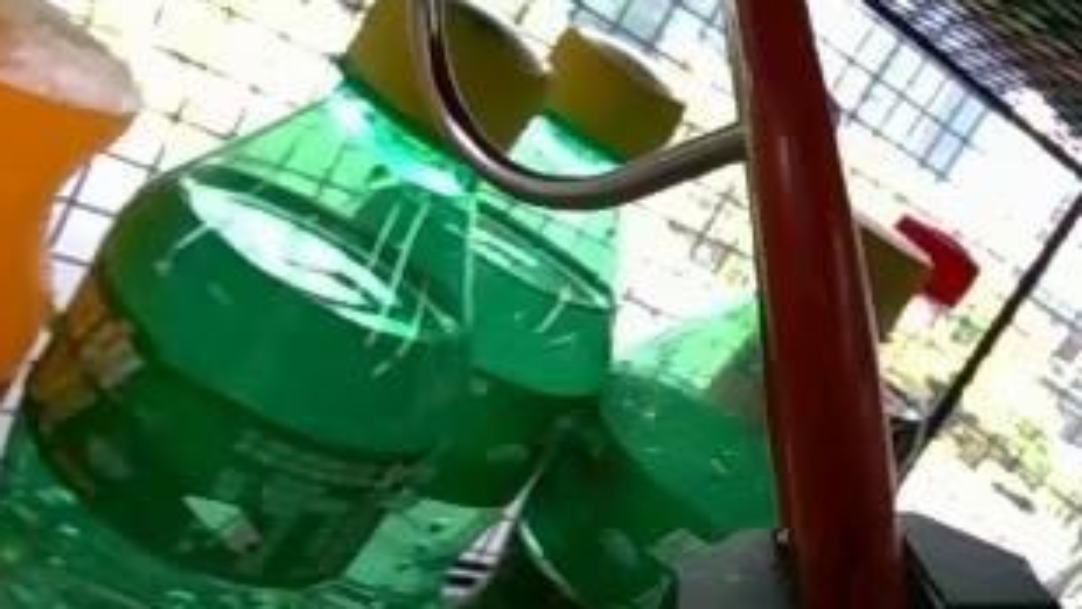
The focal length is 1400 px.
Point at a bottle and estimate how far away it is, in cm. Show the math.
Location: (257, 365)
Edge pixels: (61, 325), (385, 505)
Span in pixels = sqrt((385 - 61)**2 + (505 - 325)**2) = 371 px
Real span ~ 5.7 cm
Depth = focal length * real span / span in pixels = 1400 * 5.7 / 371 = 21.5 cm
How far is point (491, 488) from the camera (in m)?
0.283
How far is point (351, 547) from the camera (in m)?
0.242
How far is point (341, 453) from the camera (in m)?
0.220
